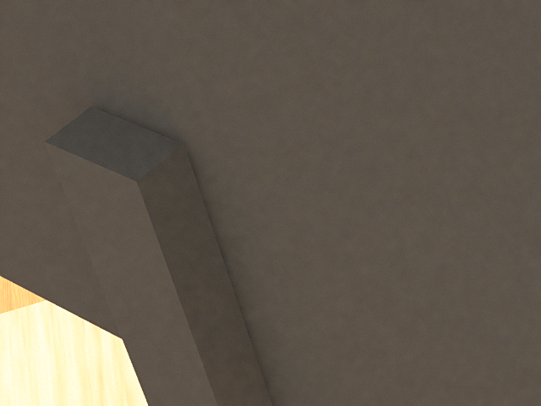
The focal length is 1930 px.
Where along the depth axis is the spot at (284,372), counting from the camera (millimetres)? 784 mm
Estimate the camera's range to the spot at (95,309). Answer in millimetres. 884 mm
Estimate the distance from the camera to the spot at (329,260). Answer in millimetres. 703 mm
